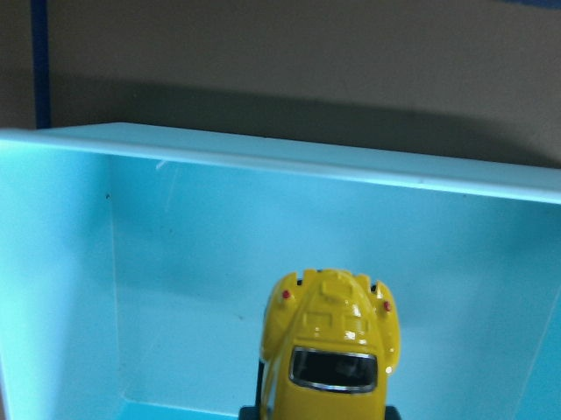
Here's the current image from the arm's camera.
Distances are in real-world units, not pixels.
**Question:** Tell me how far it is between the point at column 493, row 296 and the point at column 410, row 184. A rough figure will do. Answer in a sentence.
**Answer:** Measured point to point, the point at column 493, row 296 and the point at column 410, row 184 are 16 cm apart.

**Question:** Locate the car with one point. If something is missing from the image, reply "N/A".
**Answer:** column 330, row 346

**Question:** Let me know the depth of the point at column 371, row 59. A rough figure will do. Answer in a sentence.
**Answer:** The distance from the camera to the point at column 371, row 59 is 22 cm.

